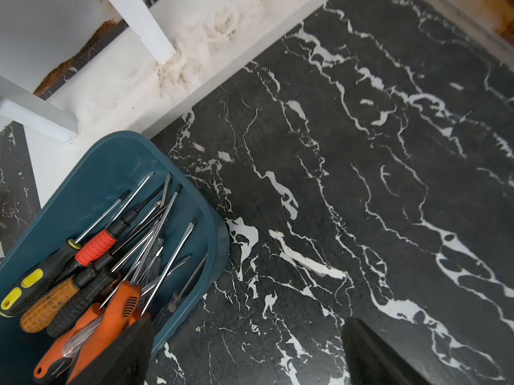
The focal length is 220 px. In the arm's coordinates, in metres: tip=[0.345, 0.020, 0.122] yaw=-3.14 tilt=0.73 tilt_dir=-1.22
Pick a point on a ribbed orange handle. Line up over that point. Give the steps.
Ribbed orange handle: at (38, 317)
Spot straight below the gripper: (286, 292)
Error right in the image ≈ -0.235 m
Error up in the image ≈ -0.028 m
Image right, in the arm's axes = (cos(yaw), sin(yaw)) = (cos(-3.14), sin(-3.14)) = (-1.000, -0.002)
Image up, in the arm's axes = (-sin(yaw), cos(yaw)) = (0.002, -1.000)
Move = error right * image right + error up * image up = -0.235 * (-1.000, -0.002) + (-0.028) * (0.002, -1.000) = (0.235, 0.028) m
Target = tip + move = (0.345, 0.020) + (0.235, 0.028) = (0.580, 0.048) m
Length of the move = sqrt(0.235^2 + 0.028^2) = 0.237 m
Lined up to begin with (within 0.02 m)? 0.237 >= 0.02, so no
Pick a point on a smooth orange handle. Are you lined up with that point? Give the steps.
Smooth orange handle: at (120, 309)
Spot straight below the gripper: (286, 292)
Error right in the image ≈ -0.131 m
Error up in the image ≈ -0.012 m
Image right, in the arm's axes = (cos(yaw), sin(yaw)) = (cos(-3.14), sin(-3.14)) = (-1.000, -0.002)
Image up, in the arm's axes = (-sin(yaw), cos(yaw)) = (0.002, -1.000)
Move = error right * image right + error up * image up = -0.131 * (-1.000, -0.002) + (-0.012) * (0.002, -1.000) = (0.131, 0.012) m
Target = tip + move = (0.345, 0.020) + (0.131, 0.012) = (0.476, 0.032) m
Length of the move = sqrt(0.131^2 + 0.012^2) = 0.132 m
Lined up (within 0.02 m)? 0.132 >= 0.02, so no
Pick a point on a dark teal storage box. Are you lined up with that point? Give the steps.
Dark teal storage box: at (120, 159)
Spot straight below the gripper: (286, 292)
Error right in the image ≈ -0.159 m
Error up in the image ≈ 0.118 m
Image right, in the arm's axes = (cos(yaw), sin(yaw)) = (cos(-3.14), sin(-3.14)) = (-1.000, -0.002)
Image up, in the arm's axes = (-sin(yaw), cos(yaw)) = (0.002, -1.000)
Move = error right * image right + error up * image up = -0.159 * (-1.000, -0.002) + 0.118 * (0.002, -1.000) = (0.159, -0.118) m
Target = tip + move = (0.345, 0.020) + (0.159, -0.118) = (0.504, -0.098) m
Length of the move = sqrt(0.159^2 + (-0.118)^2) = 0.198 m
Lined up (within 0.02 m)? 0.198 >= 0.02, so no
